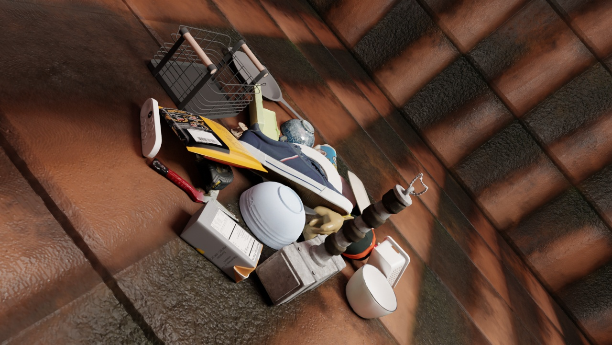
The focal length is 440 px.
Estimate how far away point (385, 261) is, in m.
1.01
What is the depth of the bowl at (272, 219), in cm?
89.1
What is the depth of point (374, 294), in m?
0.92
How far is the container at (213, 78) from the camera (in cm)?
99.1
